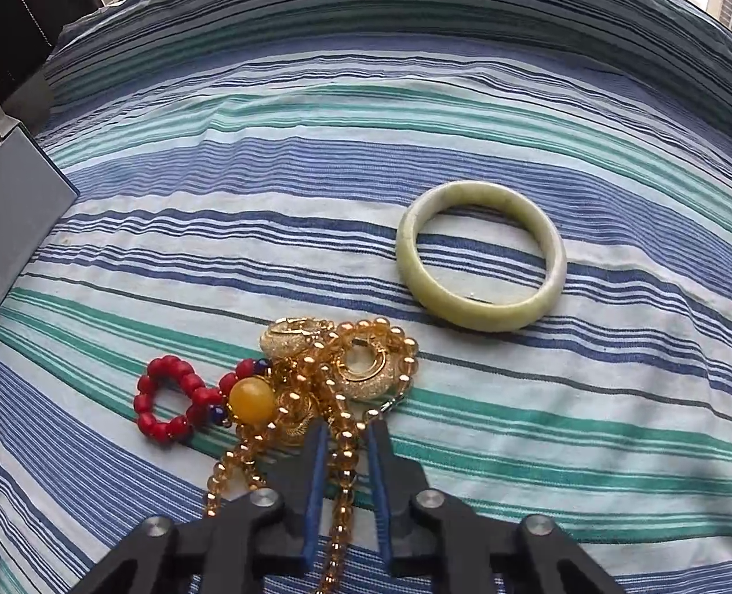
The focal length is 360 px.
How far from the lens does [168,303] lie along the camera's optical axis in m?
0.158

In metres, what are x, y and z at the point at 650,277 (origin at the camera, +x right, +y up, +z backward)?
(0.138, 0.014, -0.133)

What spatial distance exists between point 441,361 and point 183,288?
127 millimetres

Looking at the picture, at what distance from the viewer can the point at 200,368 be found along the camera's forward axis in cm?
14.0

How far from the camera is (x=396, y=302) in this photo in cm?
14.5

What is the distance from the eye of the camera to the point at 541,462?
0.352 feet

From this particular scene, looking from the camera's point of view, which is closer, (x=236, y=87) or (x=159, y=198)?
(x=159, y=198)

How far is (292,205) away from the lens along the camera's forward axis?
6.98 inches

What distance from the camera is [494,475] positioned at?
4.26 inches

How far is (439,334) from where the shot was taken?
0.448ft

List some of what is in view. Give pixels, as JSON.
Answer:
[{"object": "red bead bracelet", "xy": [166, 400]}, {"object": "amber bead necklace", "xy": [341, 519]}]

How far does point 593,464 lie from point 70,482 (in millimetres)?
241

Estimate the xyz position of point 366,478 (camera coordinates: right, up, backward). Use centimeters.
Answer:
(0.1, -6.3, -11.3)

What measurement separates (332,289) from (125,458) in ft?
0.407

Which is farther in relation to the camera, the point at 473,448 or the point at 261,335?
the point at 261,335

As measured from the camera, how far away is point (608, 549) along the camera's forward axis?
8.5cm

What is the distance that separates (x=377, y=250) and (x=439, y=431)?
8.1 centimetres
